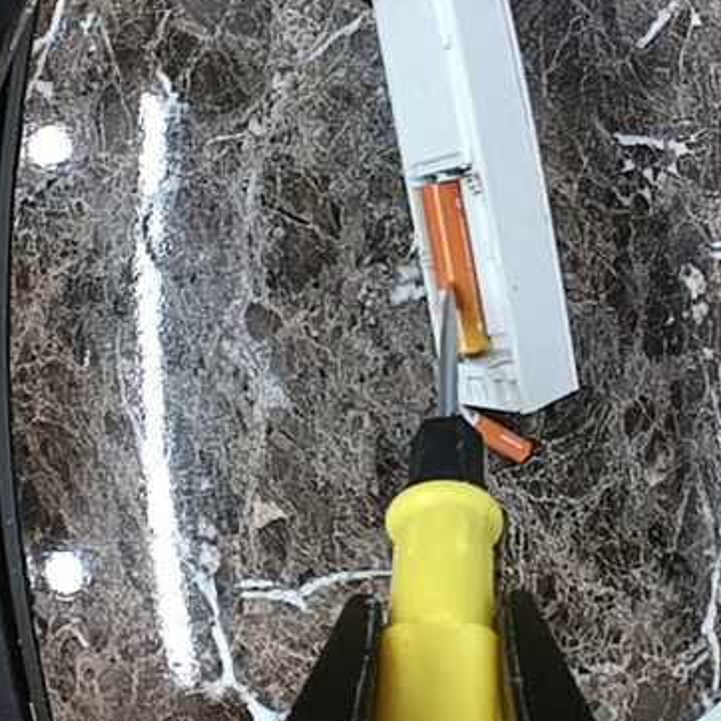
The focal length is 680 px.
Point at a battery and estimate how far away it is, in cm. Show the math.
Location: (441, 198)
Edges: (439, 181), (470, 355)
Size in pixels = √((470 − 439)² + (355 − 181)²) = 177 px
Actual size ≈ 4.3 cm
Distance = focal length × actual size / size in pixels = 680 × 4.3 / 177 = 16.5 cm
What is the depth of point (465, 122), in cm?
15.2
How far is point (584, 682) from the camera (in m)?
0.277
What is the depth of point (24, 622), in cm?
26.1
